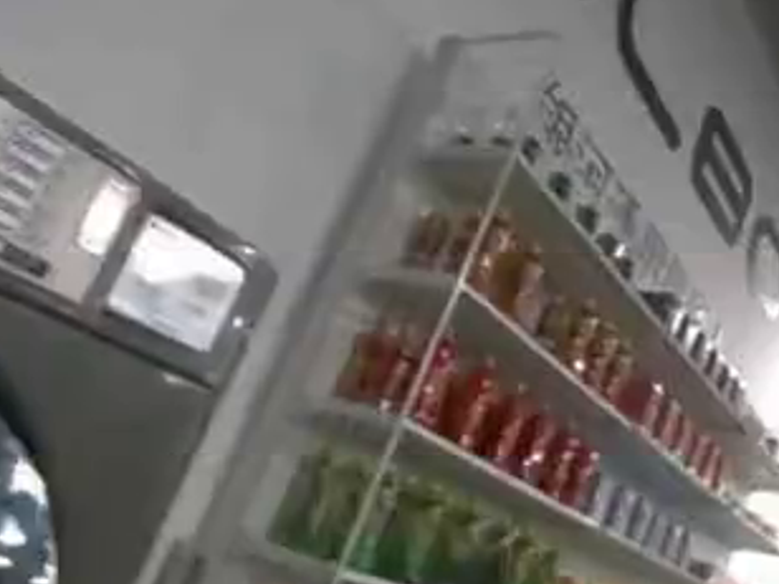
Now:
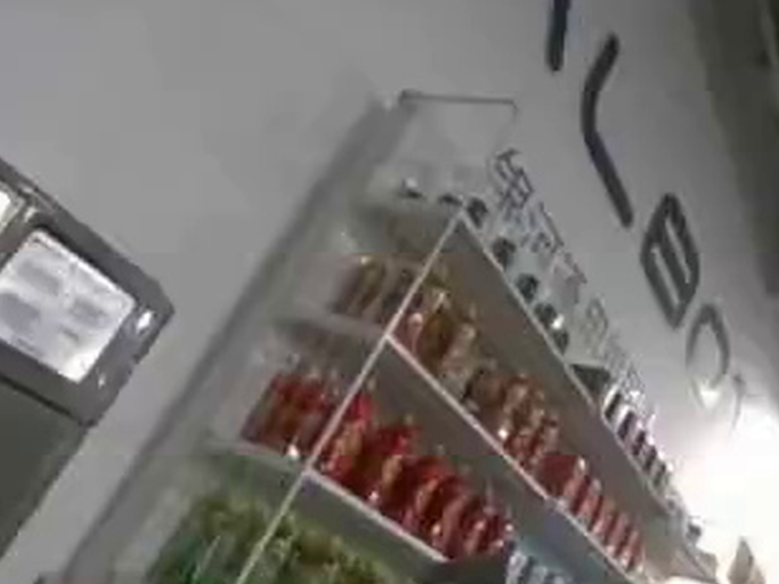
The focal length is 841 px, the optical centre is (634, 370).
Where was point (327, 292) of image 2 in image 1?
[397, 246]
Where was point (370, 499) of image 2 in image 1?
[462, 442]
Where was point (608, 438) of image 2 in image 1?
[680, 361]
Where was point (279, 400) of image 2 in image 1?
[365, 357]
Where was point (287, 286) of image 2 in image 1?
[358, 246]
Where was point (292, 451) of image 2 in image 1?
[383, 404]
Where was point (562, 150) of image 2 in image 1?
[602, 77]
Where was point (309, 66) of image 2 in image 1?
[349, 24]
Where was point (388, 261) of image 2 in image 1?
[450, 210]
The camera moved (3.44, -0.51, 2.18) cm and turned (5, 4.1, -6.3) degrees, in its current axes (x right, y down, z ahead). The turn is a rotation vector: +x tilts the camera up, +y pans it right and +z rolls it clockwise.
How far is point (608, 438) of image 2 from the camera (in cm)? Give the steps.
In image 1: (680, 361)
Lens distortion: small
Corrected for the turn = (680, 361) rotated by (-5, -4.1, 6.3) degrees = (617, 436)
Disparity in x = 617 - 608 = 9 px, too small to triangulate
Depth: about 290.4 cm
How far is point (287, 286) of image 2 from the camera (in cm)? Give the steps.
In image 1: (358, 246)
Lens distortion: small
Corrected for the turn = (358, 246) rotated by (-5, -4.1, 6.3) degrees = (305, 285)
Disparity in x = 305 - 287 = 18 px
Pixels from centre = 305 - 634 = -329 px
Depth = (focal length * move right - pixels from centre * move ahead) / disparity = (841 * 3.44 - (-329) * 2.18) / 18 = (2893.04 - (-717.22)) / 18 = 3610.26 / 18 = 200.6 cm
